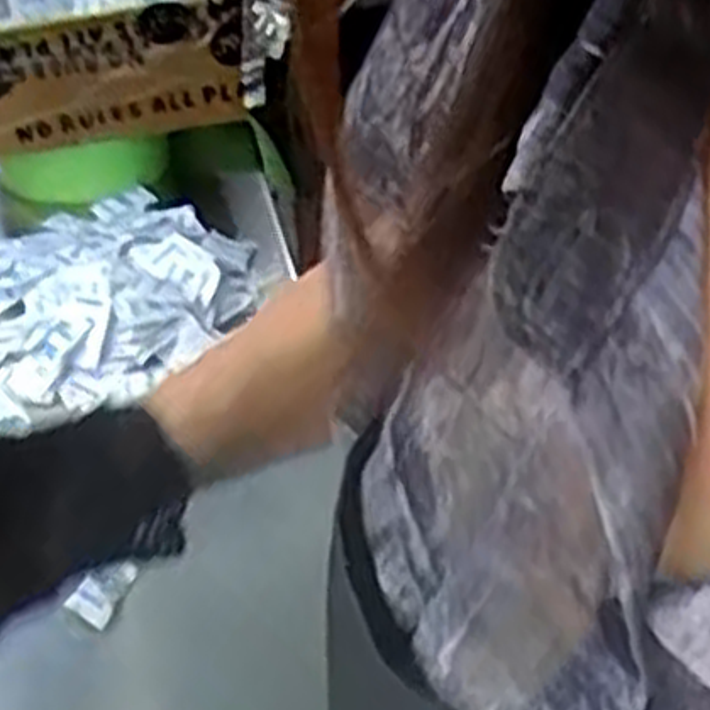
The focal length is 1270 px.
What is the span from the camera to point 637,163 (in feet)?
0.667

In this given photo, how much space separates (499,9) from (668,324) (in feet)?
0.418

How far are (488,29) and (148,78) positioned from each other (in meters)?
0.638

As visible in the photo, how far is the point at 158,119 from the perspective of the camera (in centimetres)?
93.0

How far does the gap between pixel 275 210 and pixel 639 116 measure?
79.1cm

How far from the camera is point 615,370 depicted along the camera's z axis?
8.16 inches

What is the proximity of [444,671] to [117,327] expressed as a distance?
22.33 inches

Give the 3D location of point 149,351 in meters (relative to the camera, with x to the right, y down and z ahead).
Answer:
(-0.128, -0.002, 0.786)

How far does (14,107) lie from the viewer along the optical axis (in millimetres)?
891

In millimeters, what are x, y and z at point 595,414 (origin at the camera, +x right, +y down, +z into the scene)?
(38, 9, 208)

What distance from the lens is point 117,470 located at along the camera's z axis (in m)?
0.394

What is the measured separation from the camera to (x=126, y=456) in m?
0.397

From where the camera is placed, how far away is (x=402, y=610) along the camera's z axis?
0.272m

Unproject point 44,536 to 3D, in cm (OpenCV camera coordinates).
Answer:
(-9.3, 5.4, 37.8)

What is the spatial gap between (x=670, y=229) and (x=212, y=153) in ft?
2.846

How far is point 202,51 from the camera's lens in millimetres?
897

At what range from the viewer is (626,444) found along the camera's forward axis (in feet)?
0.666
